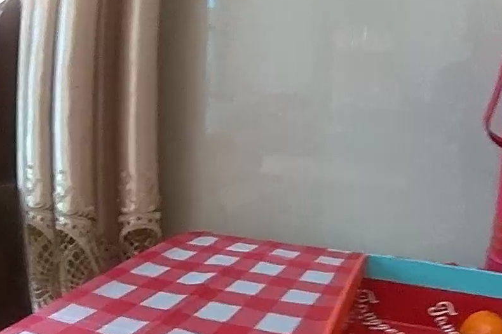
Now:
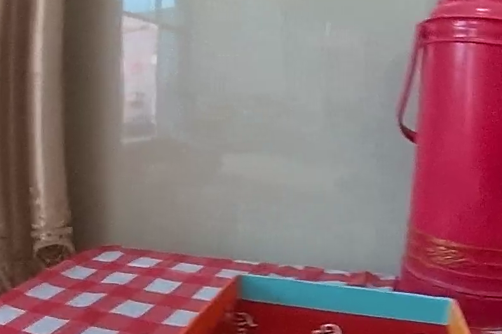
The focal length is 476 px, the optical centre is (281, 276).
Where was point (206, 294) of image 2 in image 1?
[312, 277]
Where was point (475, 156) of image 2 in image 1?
out of view
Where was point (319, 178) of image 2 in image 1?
[406, 174]
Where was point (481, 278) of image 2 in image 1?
out of view
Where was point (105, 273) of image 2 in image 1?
[205, 256]
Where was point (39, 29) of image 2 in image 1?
[134, 18]
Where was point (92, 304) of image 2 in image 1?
[203, 282]
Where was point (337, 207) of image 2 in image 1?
[423, 202]
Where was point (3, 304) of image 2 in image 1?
[110, 281]
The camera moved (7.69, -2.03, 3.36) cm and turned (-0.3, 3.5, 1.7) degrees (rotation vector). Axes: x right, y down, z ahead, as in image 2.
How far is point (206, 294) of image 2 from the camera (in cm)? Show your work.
Same point in image 1: (312, 277)
Lens distortion: small
Without the rotation = (312, 277) rotated by (0.3, -3.5, -1.7) degrees = (283, 274)
Parallax in x = 283 - 206 = 77 px
Pixels from centre = 283 - 281 = 2 px
Depth = (focal length × move right - pixels from centre × move ahead) / parallax = (476 × 7.69 - 2 × 3.36) / 77 = (3660.44 - 6.72) / 77 = 3653.72 / 77 = 47.5 cm
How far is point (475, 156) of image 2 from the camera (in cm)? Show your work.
Same point in image 1: out of view, so can't triangulate
Estimated depth ≈ 38.0 cm
